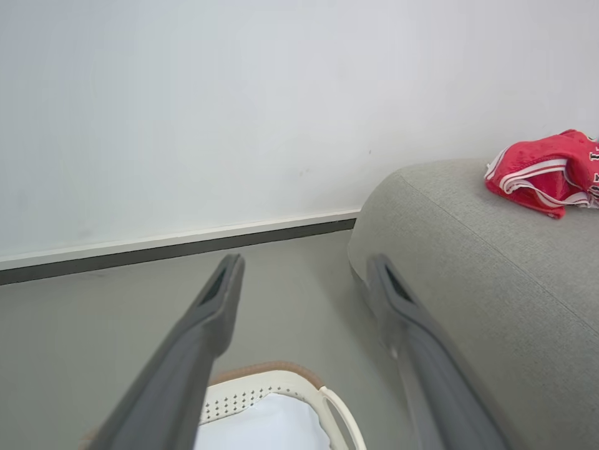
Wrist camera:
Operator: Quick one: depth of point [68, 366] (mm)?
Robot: 505 millimetres.
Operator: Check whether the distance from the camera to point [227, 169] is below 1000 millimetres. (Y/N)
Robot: Y.
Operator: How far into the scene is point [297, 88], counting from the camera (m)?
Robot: 0.643 metres.
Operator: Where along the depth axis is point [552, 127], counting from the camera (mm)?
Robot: 1099 millimetres.
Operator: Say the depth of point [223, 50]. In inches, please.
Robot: 21.6 inches.
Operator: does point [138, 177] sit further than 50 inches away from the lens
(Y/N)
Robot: N.
